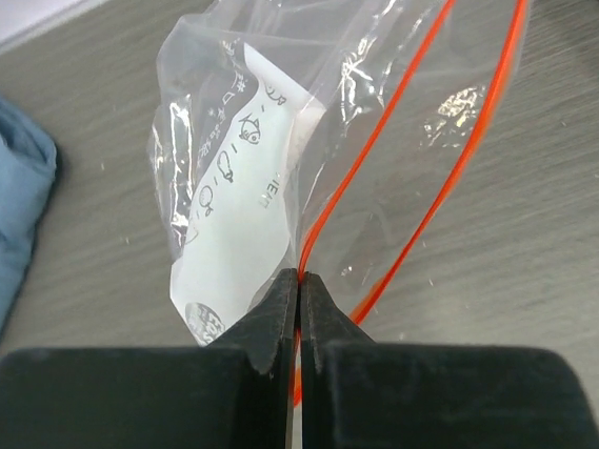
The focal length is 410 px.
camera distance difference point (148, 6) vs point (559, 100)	99 mm
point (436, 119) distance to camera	304 mm
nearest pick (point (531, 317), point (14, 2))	Point (531, 317)
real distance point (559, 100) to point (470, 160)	69 mm
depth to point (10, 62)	411 mm
